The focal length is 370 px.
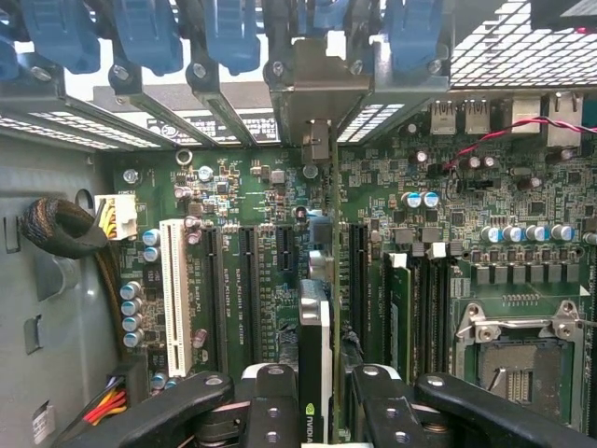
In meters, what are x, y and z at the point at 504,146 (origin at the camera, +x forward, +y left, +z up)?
(0.204, -0.116, 0.046)

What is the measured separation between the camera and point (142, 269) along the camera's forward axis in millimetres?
208

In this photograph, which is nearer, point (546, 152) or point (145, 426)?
point (145, 426)

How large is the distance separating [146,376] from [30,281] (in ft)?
0.288

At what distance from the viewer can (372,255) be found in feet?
0.688

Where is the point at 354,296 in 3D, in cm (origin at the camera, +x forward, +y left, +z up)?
(20.9, -3.2, -3.9)

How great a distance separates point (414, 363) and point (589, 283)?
113mm

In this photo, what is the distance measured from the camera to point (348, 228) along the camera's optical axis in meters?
0.207

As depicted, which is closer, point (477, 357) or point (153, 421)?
point (153, 421)

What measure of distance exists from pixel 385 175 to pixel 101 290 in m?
0.170

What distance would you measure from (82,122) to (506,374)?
250 mm

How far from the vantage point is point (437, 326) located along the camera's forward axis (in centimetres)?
21.1

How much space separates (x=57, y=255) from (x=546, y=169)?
25.1 cm

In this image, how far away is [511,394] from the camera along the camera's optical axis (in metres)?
0.216

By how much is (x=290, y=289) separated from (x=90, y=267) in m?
0.109

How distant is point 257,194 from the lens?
207 mm

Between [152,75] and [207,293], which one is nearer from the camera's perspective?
[152,75]

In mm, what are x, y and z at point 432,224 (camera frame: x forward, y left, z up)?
(208, -76, 2)

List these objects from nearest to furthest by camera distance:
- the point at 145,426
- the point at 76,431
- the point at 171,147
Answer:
the point at 145,426 < the point at 76,431 < the point at 171,147

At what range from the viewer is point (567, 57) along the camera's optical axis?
5.22 inches

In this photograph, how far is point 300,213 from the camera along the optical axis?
0.679ft

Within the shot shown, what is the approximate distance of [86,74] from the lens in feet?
0.302

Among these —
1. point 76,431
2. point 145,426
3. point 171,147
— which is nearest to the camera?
point 145,426
